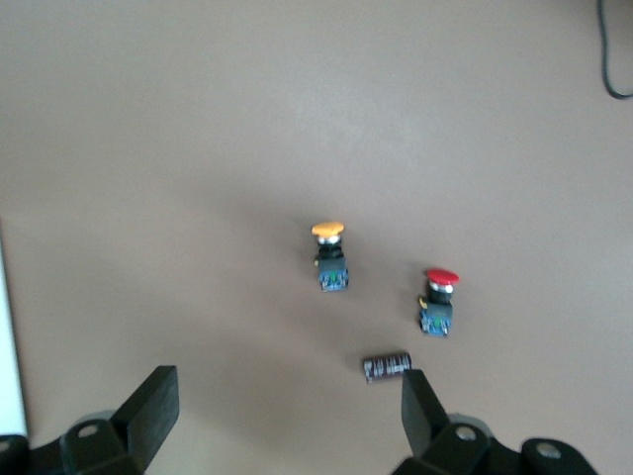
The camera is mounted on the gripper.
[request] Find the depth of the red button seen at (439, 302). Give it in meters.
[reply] 0.474
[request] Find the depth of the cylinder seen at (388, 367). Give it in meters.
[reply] 0.493
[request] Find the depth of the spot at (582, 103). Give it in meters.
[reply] 0.446
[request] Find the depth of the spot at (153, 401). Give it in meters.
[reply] 0.128
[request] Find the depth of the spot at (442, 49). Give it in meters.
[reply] 0.445
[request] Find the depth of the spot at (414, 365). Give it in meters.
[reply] 0.516
